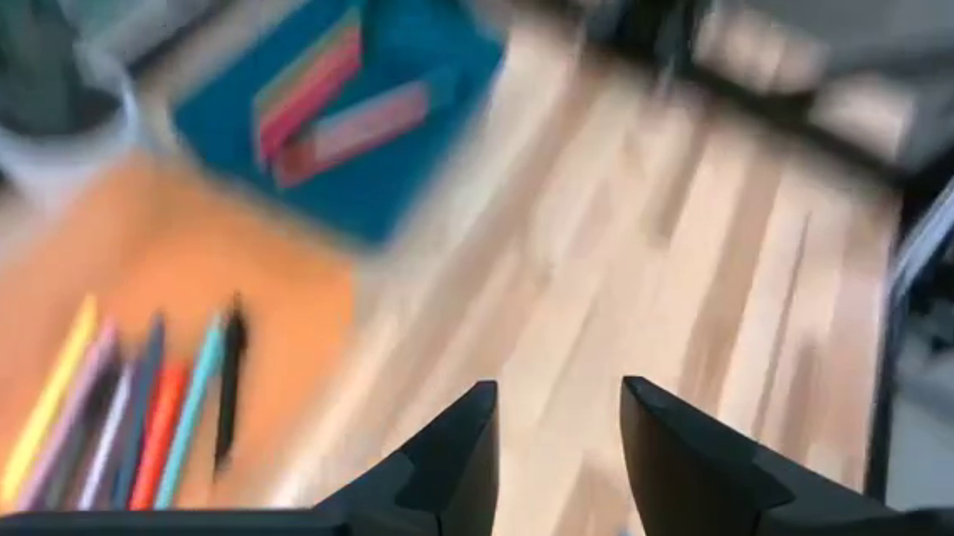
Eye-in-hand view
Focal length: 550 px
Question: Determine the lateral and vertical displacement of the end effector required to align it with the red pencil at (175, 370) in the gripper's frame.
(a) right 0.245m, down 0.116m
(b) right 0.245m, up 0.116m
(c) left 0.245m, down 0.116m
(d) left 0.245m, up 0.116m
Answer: (c) left 0.245m, down 0.116m

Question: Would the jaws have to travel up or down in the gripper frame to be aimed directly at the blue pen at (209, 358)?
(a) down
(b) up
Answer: (a) down

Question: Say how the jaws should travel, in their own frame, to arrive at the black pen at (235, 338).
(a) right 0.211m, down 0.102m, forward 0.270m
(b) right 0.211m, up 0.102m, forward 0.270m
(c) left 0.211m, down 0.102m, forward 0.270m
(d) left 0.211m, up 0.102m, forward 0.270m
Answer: (c) left 0.211m, down 0.102m, forward 0.270m

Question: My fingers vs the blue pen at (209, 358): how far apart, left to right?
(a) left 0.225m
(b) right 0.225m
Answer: (a) left 0.225m

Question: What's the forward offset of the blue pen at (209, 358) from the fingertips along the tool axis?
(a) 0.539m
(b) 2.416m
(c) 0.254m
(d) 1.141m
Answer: (c) 0.254m

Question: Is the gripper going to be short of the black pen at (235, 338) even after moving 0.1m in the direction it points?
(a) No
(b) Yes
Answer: (b) Yes

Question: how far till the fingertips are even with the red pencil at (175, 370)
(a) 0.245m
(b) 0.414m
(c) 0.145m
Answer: (a) 0.245m

